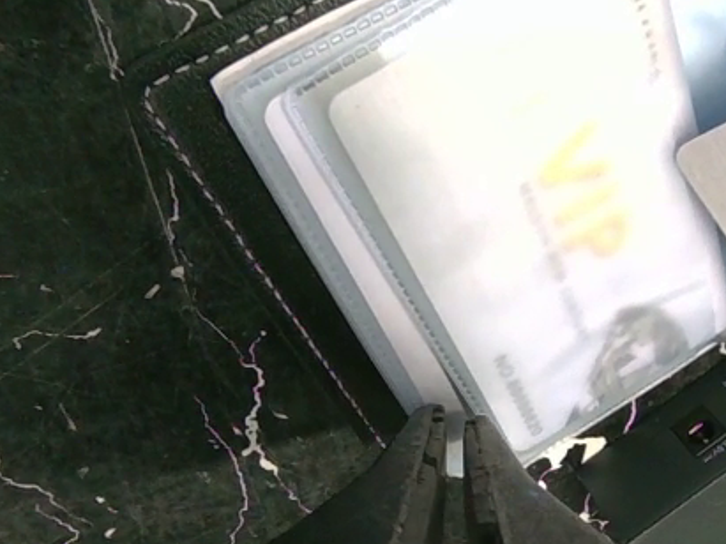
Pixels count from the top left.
The picture puts point 638,449 at a depth of 17.1 cm.
A straight line from point 350,98 to point 45,394 would be 7.3 cm long.
Checking point 393,537 against point 45,394, the one with less depth is point 393,537.
Point 198,525 sits 15.8 cm from the camera.
